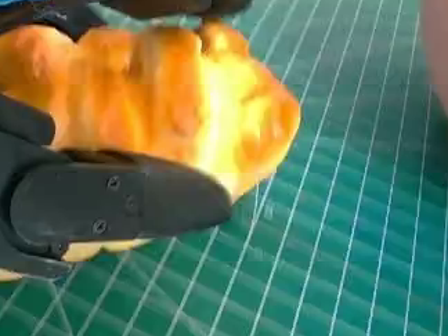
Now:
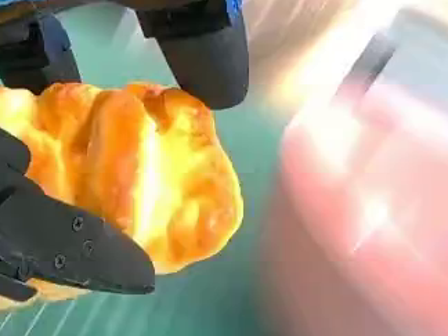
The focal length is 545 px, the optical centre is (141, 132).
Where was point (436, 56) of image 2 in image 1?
out of view
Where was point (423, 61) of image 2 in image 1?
out of view
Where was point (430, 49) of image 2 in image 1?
out of view
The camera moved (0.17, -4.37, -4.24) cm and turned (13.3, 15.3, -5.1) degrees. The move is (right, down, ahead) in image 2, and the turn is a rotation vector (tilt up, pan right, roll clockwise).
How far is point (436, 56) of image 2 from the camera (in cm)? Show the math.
In image 1: out of view, so can't triangulate
Depth: about 84.6 cm
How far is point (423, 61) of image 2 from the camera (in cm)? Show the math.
In image 1: out of view, so can't triangulate
Depth: about 82.8 cm
